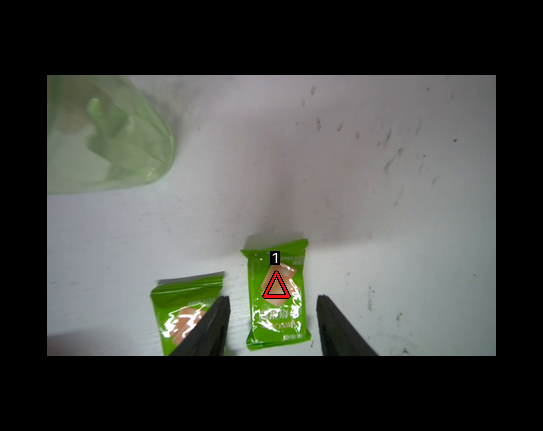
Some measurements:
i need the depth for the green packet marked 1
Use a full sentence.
Along the camera's viewing axis, the green packet marked 1 is 119 millimetres out.
